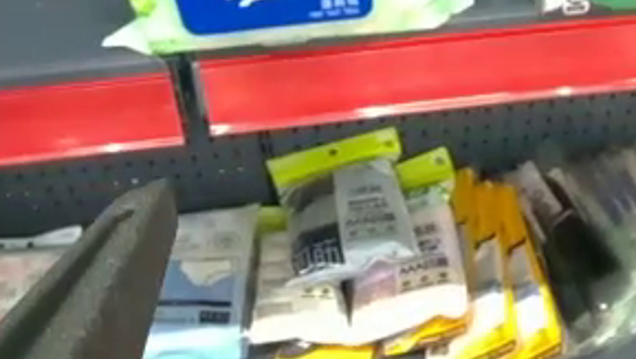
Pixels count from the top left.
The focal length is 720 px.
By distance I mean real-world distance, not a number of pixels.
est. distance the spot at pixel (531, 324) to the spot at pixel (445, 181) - 0.197 m
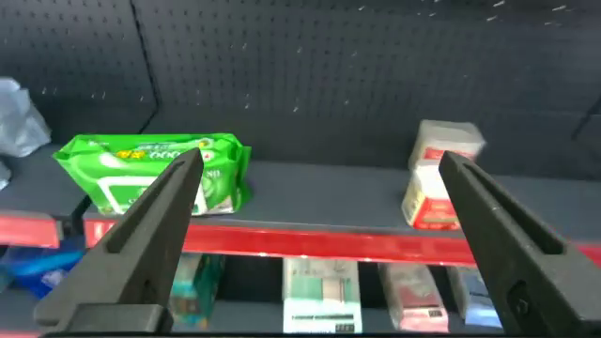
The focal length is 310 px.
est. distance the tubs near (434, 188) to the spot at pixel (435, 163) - 0.048 m
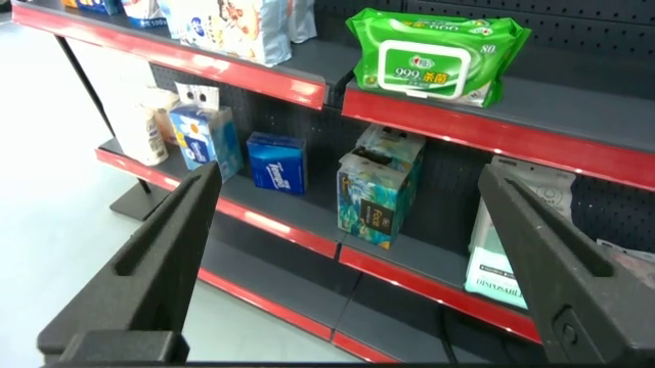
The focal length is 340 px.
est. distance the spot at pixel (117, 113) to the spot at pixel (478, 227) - 1.081 m
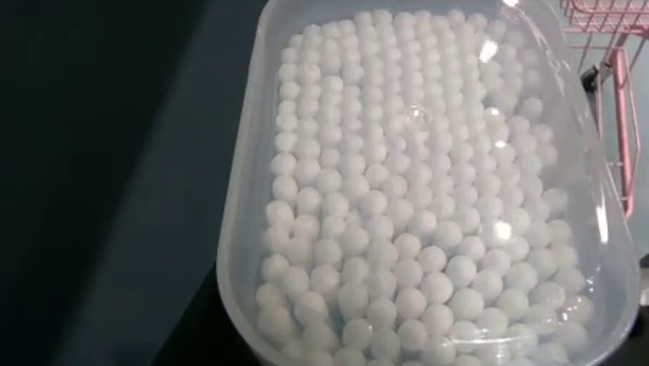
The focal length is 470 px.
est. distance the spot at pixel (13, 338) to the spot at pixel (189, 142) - 0.093 m
